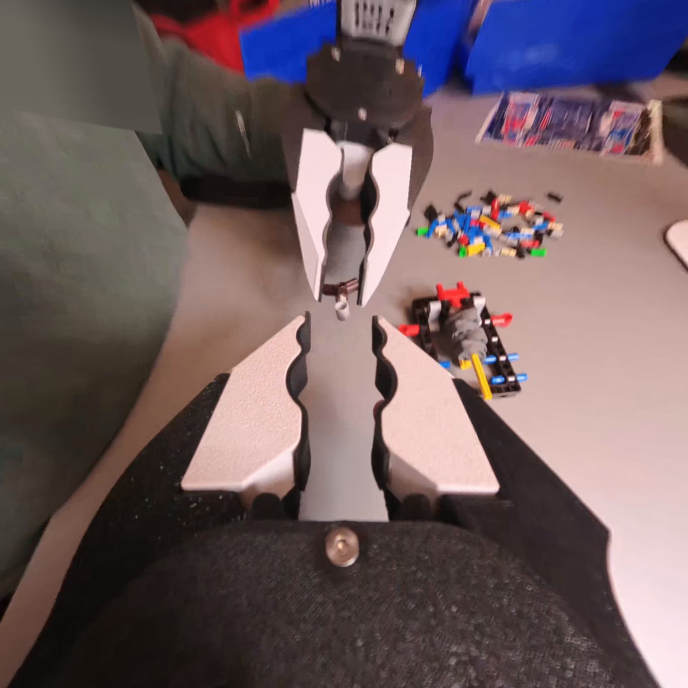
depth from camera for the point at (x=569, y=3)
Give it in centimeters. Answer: 36.6 centimeters or so.
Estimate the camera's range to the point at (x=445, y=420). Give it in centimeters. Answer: Roughly 7.9 centimeters from the viewpoint.
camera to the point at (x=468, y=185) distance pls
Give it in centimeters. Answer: About 33.5 centimeters.
